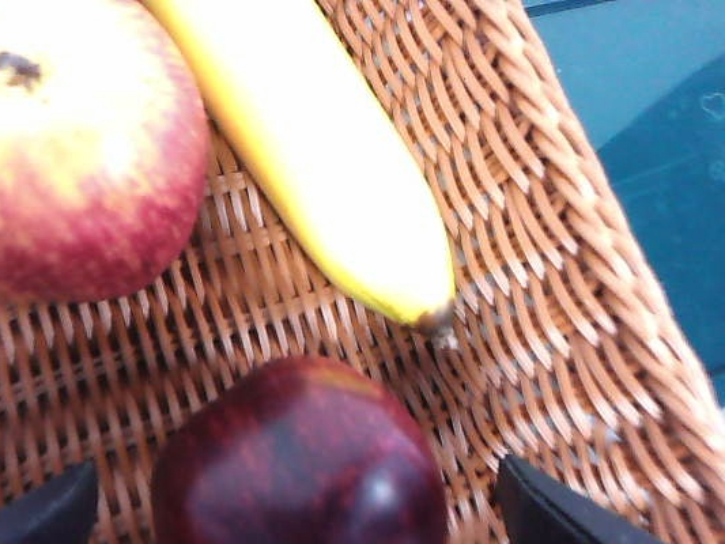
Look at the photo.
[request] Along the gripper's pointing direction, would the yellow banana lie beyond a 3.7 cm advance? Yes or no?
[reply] Yes.
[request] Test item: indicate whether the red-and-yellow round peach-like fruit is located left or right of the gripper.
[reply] left
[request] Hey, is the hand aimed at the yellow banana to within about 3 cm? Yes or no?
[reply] No.
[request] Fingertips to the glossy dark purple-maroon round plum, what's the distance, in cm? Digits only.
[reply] 1.7
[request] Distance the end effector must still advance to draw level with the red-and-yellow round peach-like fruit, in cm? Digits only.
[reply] 1.2
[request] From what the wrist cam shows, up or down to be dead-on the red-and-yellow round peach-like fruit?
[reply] up
